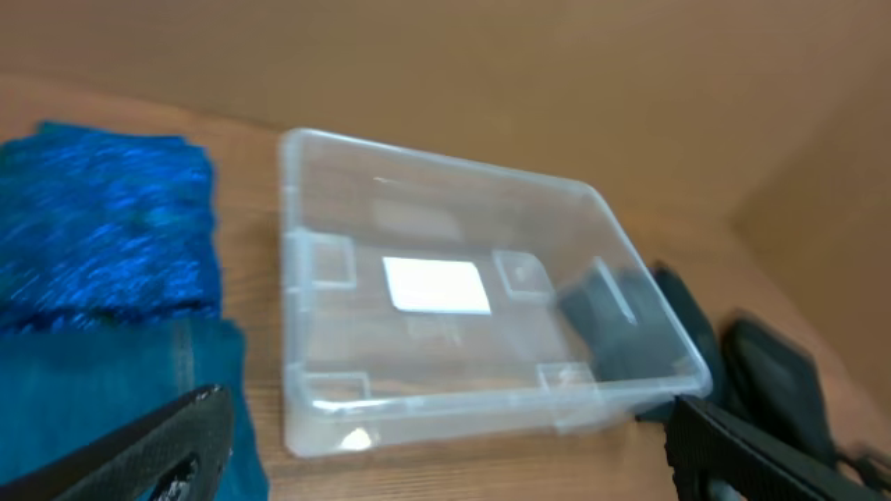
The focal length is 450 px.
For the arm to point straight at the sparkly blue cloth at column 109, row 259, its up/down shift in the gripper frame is 88 millimeters down.
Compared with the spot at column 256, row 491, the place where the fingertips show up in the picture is higher.
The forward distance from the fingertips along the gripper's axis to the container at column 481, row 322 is 369 millimeters.
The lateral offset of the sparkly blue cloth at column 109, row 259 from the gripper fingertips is 266 millimeters to the left.
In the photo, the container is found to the right of the gripper.
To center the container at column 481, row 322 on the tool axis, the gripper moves 39 millimeters to the right and 234 millimeters down.
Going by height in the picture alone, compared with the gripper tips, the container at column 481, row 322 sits higher.
